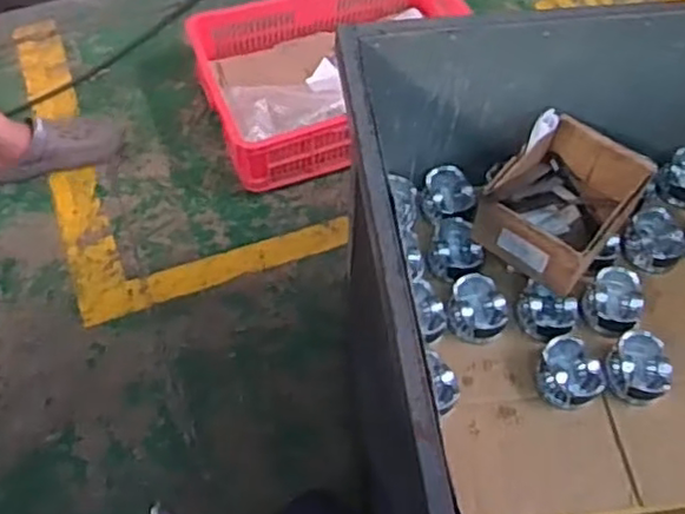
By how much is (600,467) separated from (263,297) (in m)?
0.727

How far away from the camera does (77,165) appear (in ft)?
5.069

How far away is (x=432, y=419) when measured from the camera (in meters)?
0.590

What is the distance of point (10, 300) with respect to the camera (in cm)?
137.1

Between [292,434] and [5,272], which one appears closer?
[292,434]

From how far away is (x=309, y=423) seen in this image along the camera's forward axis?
1.243 m

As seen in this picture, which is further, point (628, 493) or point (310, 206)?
point (310, 206)

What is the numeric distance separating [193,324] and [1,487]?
414mm

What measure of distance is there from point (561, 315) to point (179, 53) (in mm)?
1175

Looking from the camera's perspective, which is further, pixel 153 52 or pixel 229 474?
pixel 153 52

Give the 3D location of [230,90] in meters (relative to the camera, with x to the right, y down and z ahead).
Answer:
(-0.251, -0.374, 1.640)

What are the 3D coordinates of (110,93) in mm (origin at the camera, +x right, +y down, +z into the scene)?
(-533, -375, 1680)

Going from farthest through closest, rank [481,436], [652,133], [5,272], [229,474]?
[5,272], [229,474], [652,133], [481,436]

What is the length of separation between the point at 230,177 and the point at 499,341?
32.14 inches

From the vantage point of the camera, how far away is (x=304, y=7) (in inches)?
66.34

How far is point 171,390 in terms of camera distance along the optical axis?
1.274 meters

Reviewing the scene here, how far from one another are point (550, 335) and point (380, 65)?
1.325 ft

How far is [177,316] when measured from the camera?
138.4cm

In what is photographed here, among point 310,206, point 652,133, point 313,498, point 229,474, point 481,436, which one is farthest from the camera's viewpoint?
point 310,206

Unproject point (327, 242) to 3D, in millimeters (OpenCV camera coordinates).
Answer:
(-31, -30, 1469)

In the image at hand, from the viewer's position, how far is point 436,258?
999 millimetres

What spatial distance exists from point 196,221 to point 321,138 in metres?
0.306

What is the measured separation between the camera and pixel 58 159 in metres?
1.507
